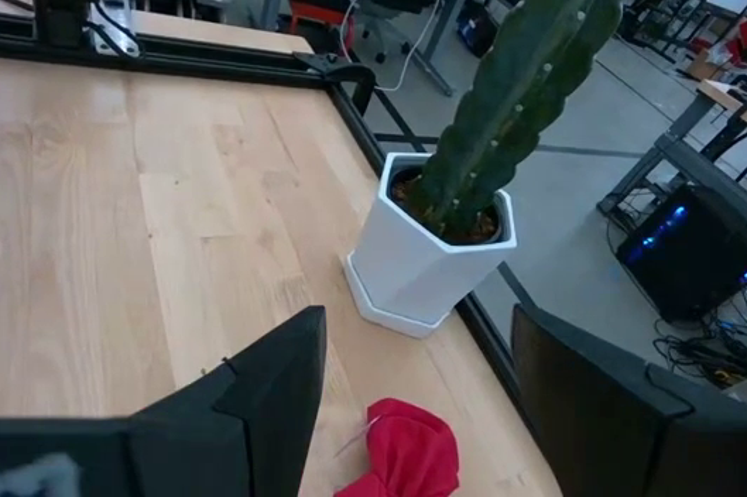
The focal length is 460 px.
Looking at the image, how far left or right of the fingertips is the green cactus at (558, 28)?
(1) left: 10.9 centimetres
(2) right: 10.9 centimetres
(2)
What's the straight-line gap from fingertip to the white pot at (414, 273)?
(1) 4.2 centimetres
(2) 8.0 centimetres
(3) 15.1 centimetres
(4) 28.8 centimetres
(4)
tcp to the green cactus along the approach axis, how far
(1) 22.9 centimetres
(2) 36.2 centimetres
(1)
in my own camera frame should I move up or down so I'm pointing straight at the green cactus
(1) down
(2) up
(2)
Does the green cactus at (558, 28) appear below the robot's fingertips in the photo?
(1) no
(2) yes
(1)
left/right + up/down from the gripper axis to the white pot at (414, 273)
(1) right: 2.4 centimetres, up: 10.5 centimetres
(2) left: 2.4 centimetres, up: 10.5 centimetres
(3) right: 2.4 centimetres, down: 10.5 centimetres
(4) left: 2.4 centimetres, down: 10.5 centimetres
(3)
